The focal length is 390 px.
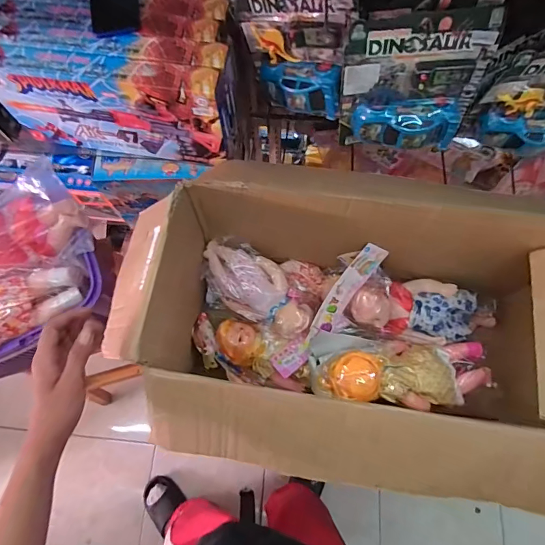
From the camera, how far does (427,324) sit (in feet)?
2.564

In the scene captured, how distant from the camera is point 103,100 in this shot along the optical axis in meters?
0.633

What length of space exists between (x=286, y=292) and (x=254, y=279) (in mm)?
70

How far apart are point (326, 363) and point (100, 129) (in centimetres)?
59.8

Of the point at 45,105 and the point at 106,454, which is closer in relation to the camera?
the point at 45,105

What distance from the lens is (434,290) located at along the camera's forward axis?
80.0cm

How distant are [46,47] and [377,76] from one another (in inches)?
20.39

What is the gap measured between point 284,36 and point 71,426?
60.8 cm

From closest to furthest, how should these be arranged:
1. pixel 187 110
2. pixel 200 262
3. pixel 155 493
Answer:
1. pixel 187 110
2. pixel 200 262
3. pixel 155 493

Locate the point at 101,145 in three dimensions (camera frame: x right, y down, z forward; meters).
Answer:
(-0.337, -0.249, 0.759)

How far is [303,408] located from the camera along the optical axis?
509 millimetres

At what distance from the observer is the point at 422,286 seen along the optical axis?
80.5 cm

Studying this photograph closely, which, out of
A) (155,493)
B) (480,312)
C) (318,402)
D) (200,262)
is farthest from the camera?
(155,493)

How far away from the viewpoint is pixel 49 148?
83.1 cm

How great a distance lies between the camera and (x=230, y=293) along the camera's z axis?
0.763 m

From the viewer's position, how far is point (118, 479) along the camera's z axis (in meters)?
1.335

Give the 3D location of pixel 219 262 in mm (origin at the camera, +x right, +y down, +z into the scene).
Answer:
(-103, -20, 758)

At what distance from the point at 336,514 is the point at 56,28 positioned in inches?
59.86

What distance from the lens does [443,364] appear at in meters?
0.762

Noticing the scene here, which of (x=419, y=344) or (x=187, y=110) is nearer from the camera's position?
(x=187, y=110)

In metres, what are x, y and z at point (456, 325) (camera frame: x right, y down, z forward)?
(0.366, 0.106, 0.799)

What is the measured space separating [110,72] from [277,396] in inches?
21.24

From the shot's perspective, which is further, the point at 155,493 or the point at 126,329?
the point at 155,493
